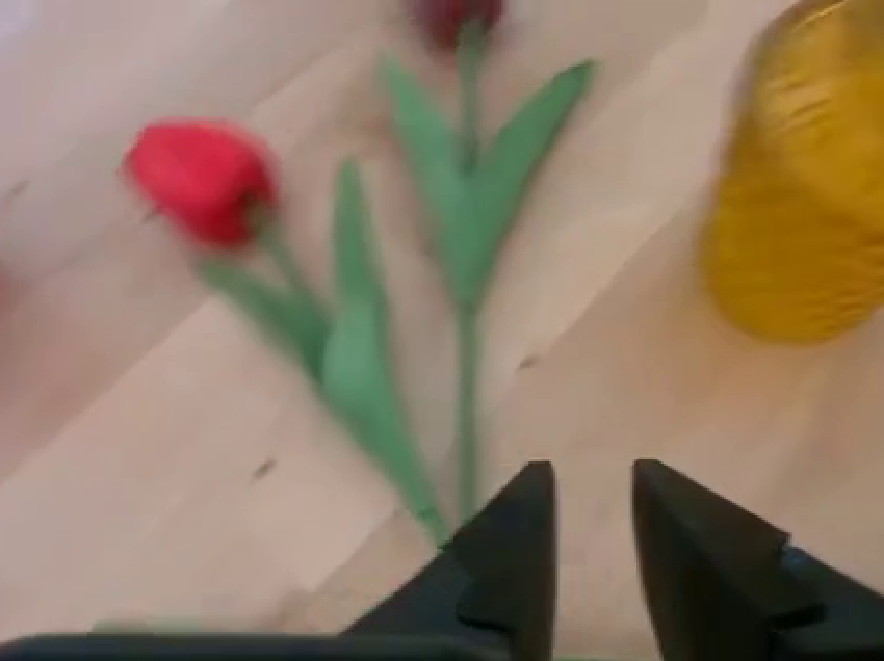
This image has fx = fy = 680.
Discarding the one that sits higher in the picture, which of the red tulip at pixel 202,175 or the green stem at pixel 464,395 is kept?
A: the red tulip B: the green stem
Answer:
B
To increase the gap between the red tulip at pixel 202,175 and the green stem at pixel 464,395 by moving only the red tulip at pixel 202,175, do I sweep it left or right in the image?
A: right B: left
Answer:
B
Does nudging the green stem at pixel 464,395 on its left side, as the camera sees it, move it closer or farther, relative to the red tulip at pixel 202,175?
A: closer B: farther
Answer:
B
